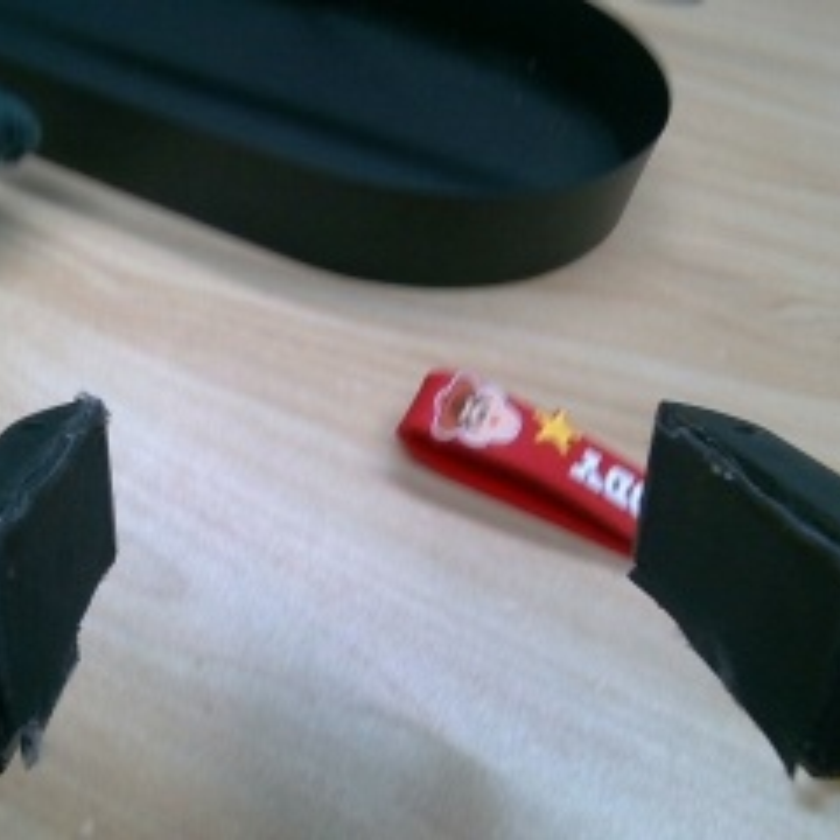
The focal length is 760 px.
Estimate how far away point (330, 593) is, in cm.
14.2
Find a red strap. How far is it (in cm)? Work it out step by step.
Location: (512, 449)
Opposite edges: (510, 500), (550, 411)
Size in the image = √((550 − 510)² + (500 − 411)²) = 98 px
Physical size ≈ 2.0 cm
Depth = focal length × physical size / size in the image = 760 × 2.0 / 98 = 15.5 cm
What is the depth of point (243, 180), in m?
0.190
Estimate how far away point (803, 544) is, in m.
0.070
